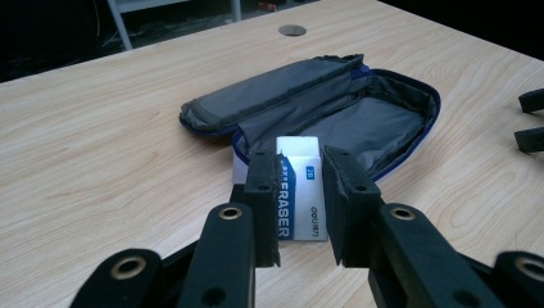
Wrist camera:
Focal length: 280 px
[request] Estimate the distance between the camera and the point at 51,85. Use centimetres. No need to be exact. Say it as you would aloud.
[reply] Thirty-six centimetres.
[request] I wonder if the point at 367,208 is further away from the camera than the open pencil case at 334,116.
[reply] No.
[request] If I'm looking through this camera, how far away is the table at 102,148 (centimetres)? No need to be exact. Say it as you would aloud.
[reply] Twenty-nine centimetres.
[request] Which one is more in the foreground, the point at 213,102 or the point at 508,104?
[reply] The point at 213,102.
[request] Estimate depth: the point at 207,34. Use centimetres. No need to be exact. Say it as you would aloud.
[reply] Forty-seven centimetres.
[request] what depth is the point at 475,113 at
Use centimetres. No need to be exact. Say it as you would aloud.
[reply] Thirty-four centimetres.
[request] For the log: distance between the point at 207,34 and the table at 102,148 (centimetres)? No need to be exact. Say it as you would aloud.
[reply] Twenty-eight centimetres.
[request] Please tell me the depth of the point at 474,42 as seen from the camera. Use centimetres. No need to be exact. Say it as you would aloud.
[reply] Forty-seven centimetres.
